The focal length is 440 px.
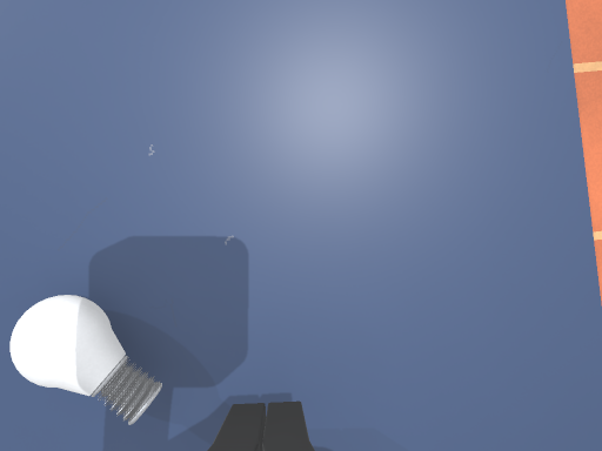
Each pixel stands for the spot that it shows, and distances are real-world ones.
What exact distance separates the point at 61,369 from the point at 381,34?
0.129m

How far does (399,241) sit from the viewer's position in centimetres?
14.0

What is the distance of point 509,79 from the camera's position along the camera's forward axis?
13.7 centimetres

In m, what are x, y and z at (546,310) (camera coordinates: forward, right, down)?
(0.145, 0.080, 0.028)

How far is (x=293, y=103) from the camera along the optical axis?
0.134m

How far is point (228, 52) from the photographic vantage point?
131 mm

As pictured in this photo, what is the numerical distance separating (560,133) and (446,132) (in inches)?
1.44

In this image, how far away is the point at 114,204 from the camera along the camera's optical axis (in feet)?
0.438

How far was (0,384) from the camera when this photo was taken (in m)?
0.137

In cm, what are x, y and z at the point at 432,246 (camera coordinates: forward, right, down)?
(14.0, 4.1, 0.7)

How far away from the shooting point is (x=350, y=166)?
0.448ft

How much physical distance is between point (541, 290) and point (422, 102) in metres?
0.072

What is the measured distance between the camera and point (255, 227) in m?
0.137

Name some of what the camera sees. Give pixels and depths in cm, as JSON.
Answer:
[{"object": "bulb", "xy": [79, 355], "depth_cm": 11.5}]

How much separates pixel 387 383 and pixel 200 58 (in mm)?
117
